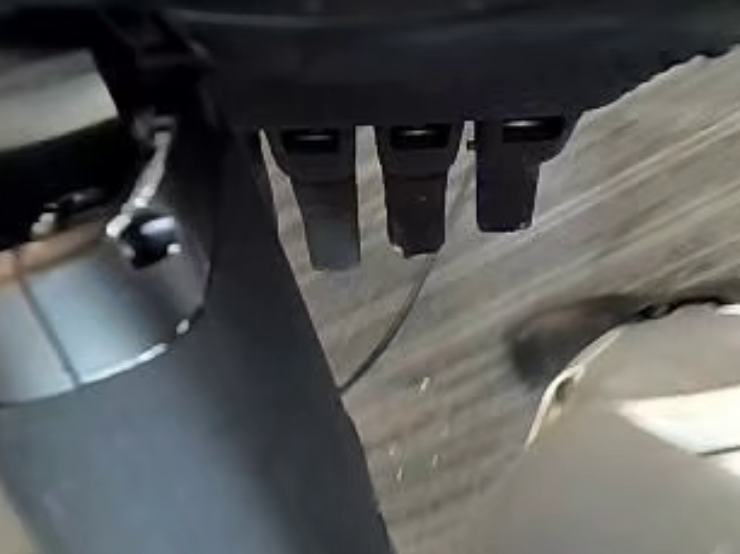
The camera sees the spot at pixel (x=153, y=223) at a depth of 6.3 centimetres.
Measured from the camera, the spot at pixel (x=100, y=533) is 7.4 centimetres away.
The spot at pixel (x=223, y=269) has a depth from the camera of 7.1 centimetres.
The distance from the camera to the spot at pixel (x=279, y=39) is 6.1 centimetres.
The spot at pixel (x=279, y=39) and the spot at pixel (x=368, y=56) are 0.9 centimetres apart.
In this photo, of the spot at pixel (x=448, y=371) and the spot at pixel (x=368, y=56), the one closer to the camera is the spot at pixel (x=368, y=56).
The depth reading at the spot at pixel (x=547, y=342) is 65.1 centimetres.
